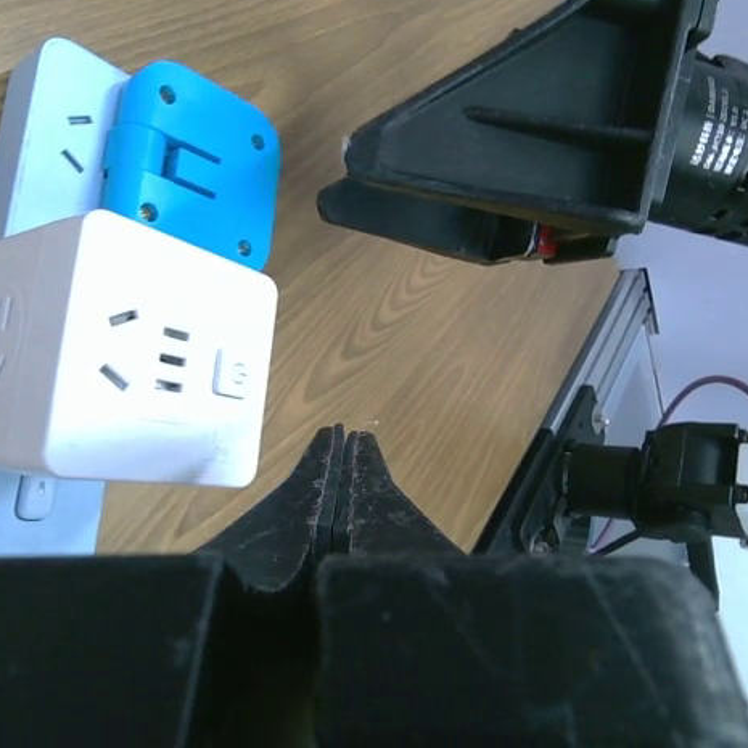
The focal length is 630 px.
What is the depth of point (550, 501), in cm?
52.4
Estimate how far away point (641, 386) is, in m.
0.758
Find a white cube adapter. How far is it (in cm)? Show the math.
Pixel: (111, 346)
Edge pixels: (92, 479), (125, 219)
Size in pixels = sqrt((125 - 92)^2 + (479 - 219)^2) = 262 px
Actual size ≈ 5.7 cm
Distance = focal length * actual size / size in pixels = 630 * 5.7 / 262 = 13.7 cm
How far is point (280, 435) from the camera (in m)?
0.296
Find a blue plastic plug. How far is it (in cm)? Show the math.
Pixel: (193, 153)
Edge pixels: (115, 125), (276, 190)
Size in pixels = sqrt((276 - 115)^2 + (190 - 125)^2) = 174 px
Actual size ≈ 5.8 cm
Distance = focal length * actual size / size in pixels = 630 * 5.8 / 174 = 21.0 cm
